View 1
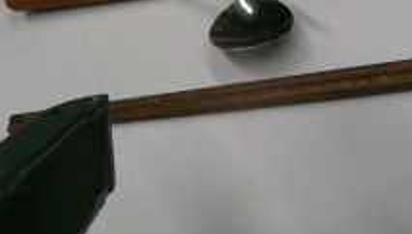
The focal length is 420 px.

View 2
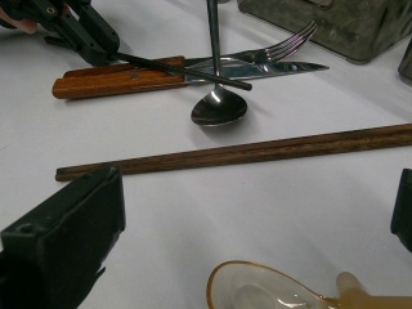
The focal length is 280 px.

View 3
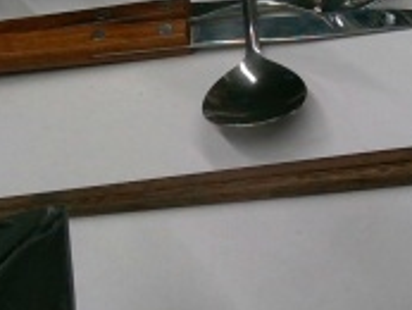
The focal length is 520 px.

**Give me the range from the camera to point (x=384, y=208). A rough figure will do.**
about 15 cm

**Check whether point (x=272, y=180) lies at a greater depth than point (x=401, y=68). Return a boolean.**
false

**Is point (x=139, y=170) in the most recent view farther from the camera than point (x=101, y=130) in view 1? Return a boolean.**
true

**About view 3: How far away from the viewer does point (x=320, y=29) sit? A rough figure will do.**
about 21 cm

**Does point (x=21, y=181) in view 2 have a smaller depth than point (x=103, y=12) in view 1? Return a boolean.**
true

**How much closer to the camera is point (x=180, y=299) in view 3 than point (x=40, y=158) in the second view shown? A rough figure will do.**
5 cm

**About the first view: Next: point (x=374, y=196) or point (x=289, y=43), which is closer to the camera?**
point (x=374, y=196)

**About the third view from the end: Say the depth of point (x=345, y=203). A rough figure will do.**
about 13 cm

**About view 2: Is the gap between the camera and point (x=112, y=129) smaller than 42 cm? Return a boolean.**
true

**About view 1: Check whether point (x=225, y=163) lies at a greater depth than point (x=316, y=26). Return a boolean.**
false

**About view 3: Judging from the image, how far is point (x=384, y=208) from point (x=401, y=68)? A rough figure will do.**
about 7 cm

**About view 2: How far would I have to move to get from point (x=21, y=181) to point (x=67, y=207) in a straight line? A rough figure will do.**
about 14 cm

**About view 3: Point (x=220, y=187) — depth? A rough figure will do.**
about 16 cm

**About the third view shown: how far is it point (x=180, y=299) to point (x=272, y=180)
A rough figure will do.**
about 5 cm

